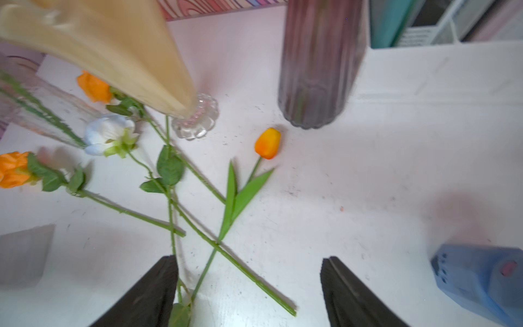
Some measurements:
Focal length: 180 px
The left-right offset of the orange tulip at (267, 143) with respect to the end effector is 0.020 m right.
Looking down the gripper's axis, the fingertips are behind the long stem at (82, 192) by 0.224 m.
The forward distance from the fingertips along the tool axis to the orange tulip at (267, 143) is 0.192 m.
